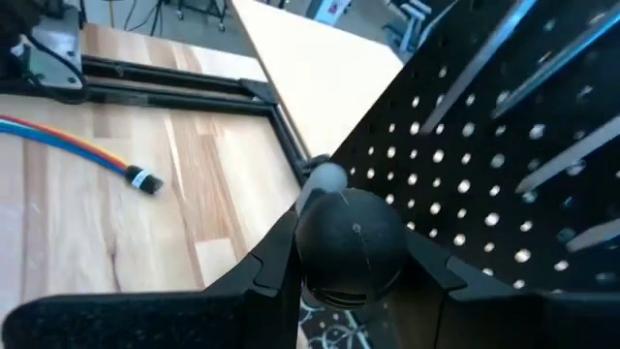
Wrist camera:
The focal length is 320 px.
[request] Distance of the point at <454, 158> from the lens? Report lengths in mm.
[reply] 200 millimetres.
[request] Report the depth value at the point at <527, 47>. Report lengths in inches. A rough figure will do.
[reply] 7 inches.
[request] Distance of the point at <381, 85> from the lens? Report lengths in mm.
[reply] 1005 millimetres.
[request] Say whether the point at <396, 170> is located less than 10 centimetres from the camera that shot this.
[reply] No.
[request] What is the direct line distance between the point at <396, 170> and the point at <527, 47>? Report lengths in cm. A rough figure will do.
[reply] 11 centimetres.
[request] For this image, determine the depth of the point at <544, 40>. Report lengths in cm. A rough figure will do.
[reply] 16 centimetres.
